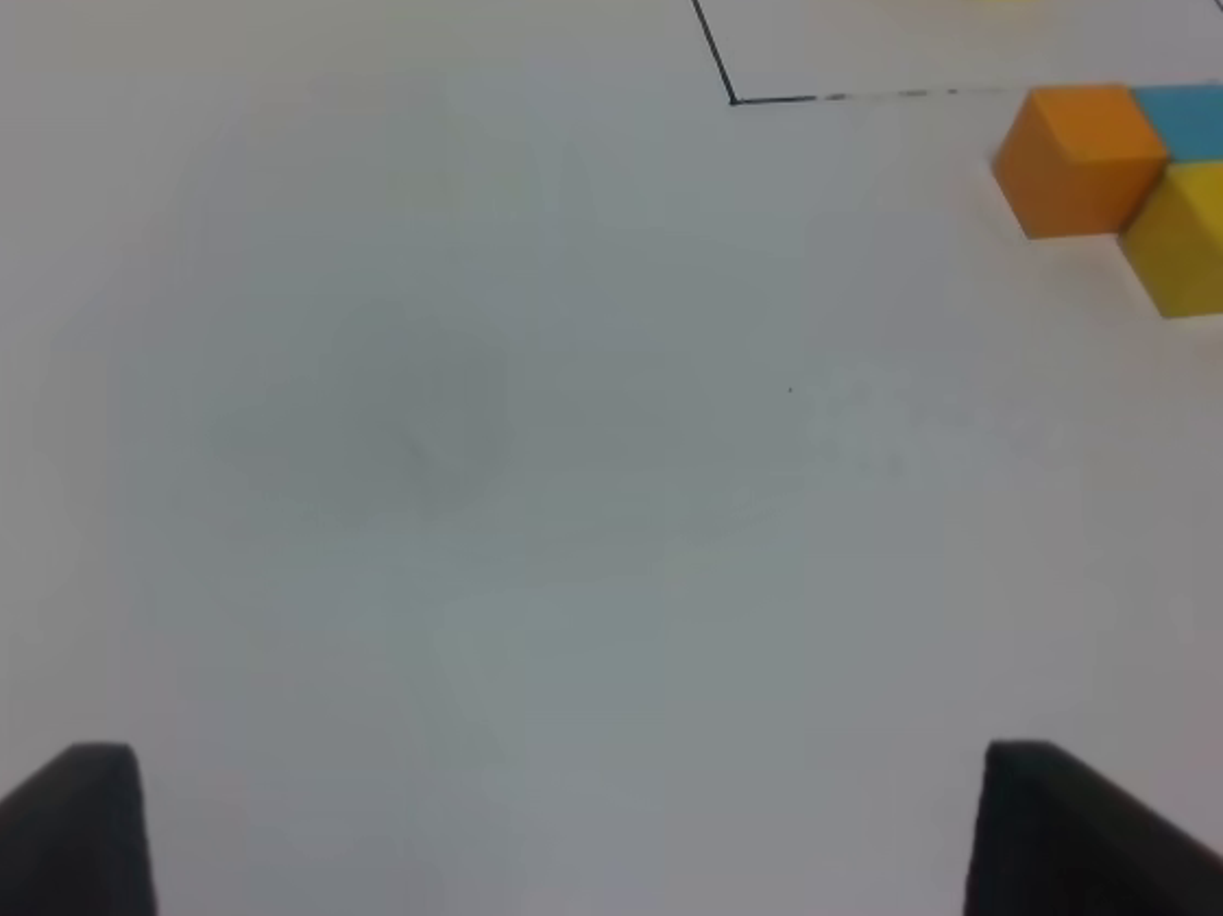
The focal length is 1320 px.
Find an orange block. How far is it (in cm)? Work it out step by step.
Pixel: (1080, 162)
Endpoints: (994, 164), (1166, 158)
Apparent span = sqrt((1166 - 994)^2 + (164 - 158)^2) = 172 px
Physical span: about 6.3 cm
Distance = focal length * physical span / apparent span = 1320 * 6.3 / 172 = 48.3 cm
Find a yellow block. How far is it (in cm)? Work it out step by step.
Pixel: (1171, 243)
Endpoints: (1171, 166), (1171, 317)
Apparent span = 317 - 166 = 151 px
Physical span: about 5.2 cm
Distance = focal length * physical span / apparent span = 1320 * 5.2 / 151 = 45.5 cm
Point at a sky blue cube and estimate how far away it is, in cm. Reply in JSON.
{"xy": [1187, 112], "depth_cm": 48.3}
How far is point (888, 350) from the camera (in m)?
0.457
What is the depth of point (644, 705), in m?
0.367
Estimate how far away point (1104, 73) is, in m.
0.562
